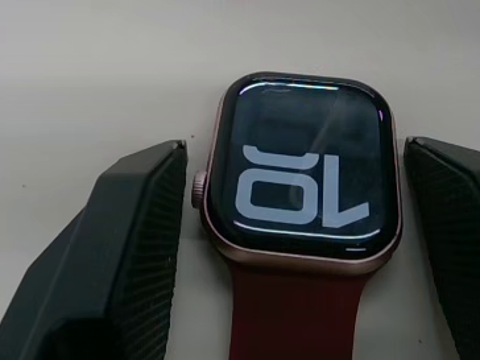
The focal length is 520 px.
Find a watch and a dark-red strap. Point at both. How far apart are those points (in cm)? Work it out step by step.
Watch: at (296, 195), depth ≈ 9.0 cm
Dark-red strap: at (293, 321), depth ≈ 8.3 cm
Difference across the image ≈ 1.9 cm
Depth difference = 9.0 − 8.3 = 0.7 cm
Total distance = √(difference across the image² + depth difference²) = √(1.9² + 0.7²) = 2.0 cm
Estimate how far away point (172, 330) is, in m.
0.09
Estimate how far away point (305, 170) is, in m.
0.09
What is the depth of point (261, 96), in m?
0.10
